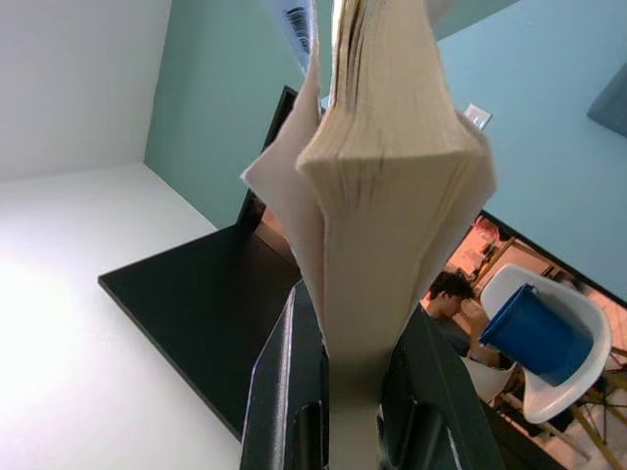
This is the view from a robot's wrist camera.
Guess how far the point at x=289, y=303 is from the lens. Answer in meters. 0.081 meters, roughly.
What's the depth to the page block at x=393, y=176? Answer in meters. Approximately 0.058 meters.
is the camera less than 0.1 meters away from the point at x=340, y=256 yes
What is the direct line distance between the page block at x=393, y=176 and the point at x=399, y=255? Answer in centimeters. roughly 1.2 centimeters
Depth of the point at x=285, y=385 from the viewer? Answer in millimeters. The depth is 64 millimeters.
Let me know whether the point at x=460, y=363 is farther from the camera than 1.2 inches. yes
